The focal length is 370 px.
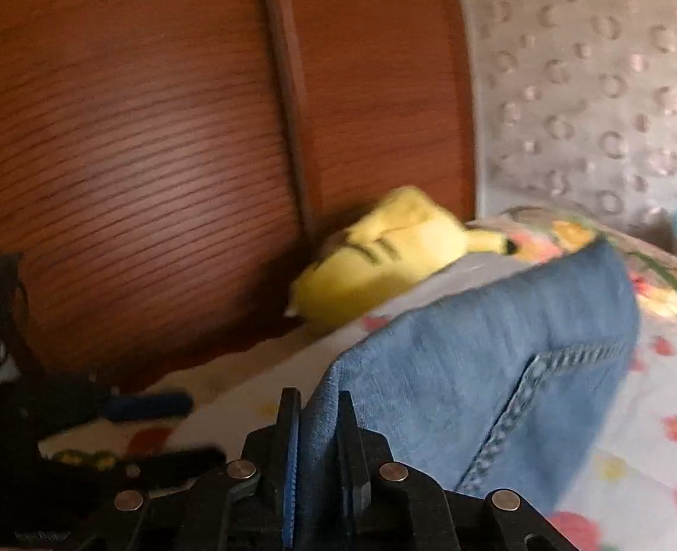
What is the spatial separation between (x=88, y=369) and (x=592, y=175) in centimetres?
223.0

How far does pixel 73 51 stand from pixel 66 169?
0.742 ft

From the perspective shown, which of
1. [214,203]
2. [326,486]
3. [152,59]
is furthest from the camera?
[214,203]

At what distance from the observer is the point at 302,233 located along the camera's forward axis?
87.8cm

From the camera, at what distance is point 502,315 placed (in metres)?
0.130

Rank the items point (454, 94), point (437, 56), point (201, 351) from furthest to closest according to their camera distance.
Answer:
point (454, 94)
point (437, 56)
point (201, 351)

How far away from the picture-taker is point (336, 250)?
647 millimetres

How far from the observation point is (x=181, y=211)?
67.2 cm

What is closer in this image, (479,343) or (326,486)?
(326,486)

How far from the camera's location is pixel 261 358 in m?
0.706

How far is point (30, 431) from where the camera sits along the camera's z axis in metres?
0.123

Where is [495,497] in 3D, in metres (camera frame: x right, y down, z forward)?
(0.035, 0.046, 0.063)

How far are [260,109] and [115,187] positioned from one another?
33.6 centimetres

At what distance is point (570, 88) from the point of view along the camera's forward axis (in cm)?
144.6

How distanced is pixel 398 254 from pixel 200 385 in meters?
0.443

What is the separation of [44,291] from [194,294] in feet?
1.062

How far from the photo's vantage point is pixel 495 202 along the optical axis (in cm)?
214.1

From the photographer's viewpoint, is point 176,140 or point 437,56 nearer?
point 176,140

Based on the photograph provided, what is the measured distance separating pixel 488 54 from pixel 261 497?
229.0 centimetres

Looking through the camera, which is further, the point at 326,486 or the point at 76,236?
the point at 76,236

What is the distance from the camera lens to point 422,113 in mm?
979

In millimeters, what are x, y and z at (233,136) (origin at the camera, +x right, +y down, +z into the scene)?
(-209, -288, 693)

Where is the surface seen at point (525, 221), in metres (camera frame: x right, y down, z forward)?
(0.651, -0.195, 1.152)
